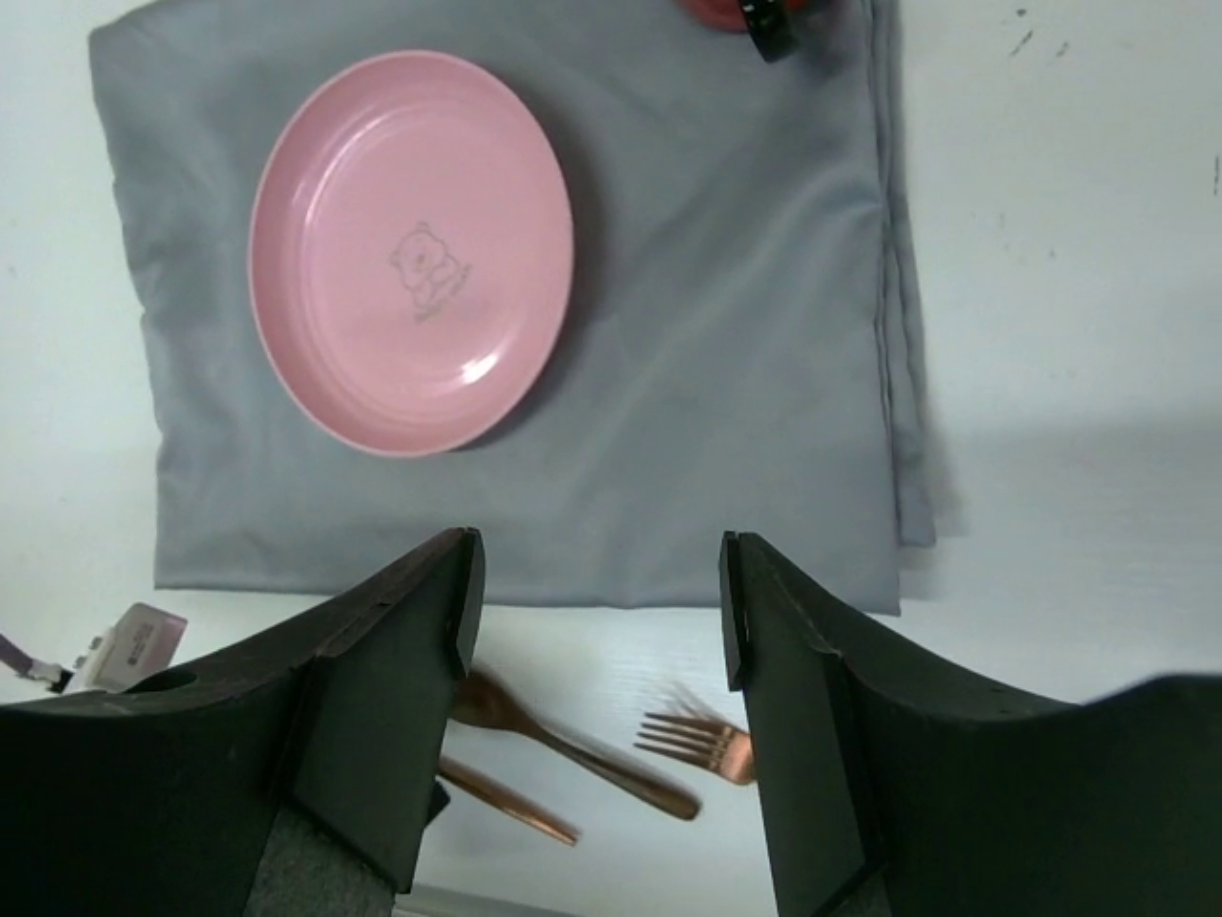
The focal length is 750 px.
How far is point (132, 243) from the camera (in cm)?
47.5
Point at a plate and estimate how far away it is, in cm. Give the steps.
Location: (411, 249)
Opposite edges: (410, 52), (410, 455)
Size in pixels = 455 - 52 = 403 px
Real size ≈ 19.8 cm
Distance = focal length × real size / size in pixels = 750 × 19.8 / 403 = 36.8 cm
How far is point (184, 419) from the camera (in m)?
0.468
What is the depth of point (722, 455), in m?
0.333
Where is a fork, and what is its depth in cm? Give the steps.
Location: (697, 742)
Opposite edges: (692, 763), (709, 718)
Size in pixels = √((709 - 692)² + (763 - 718)²) = 48 px
Real size ≈ 2.4 cm
Distance = focal length × real size / size in pixels = 750 × 2.4 / 48 = 37.5 cm
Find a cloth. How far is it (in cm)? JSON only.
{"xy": [726, 383], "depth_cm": 33.0}
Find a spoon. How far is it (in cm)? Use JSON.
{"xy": [501, 711], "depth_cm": 39.9}
